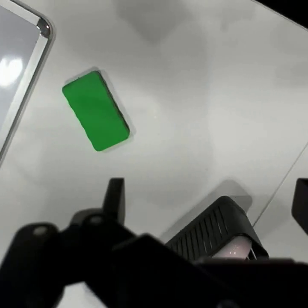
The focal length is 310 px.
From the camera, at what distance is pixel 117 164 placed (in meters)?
0.483

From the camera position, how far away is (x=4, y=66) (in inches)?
16.81

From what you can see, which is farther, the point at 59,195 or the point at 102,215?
the point at 59,195

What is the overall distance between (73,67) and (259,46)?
25.6 centimetres

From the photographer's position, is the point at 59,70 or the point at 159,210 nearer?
the point at 59,70

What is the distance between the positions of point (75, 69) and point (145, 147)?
0.150m

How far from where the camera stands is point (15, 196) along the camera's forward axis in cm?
50.1

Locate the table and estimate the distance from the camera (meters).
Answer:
[172,149], 0.476 meters

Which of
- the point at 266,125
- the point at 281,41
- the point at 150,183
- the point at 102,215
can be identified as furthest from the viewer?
the point at 150,183

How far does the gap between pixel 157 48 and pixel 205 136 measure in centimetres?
14.3

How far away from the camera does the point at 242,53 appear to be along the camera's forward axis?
0.430 m

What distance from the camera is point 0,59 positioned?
1.390ft

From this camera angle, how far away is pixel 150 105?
0.453 m

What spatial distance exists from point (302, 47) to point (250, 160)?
0.171 meters

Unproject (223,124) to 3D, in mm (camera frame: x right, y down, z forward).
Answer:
(102, -43, 463)

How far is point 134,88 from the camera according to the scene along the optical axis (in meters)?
0.444

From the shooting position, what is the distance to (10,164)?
19.02 inches

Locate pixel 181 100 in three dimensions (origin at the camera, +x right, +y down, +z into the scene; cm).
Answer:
(4.0, -7.7, 45.1)
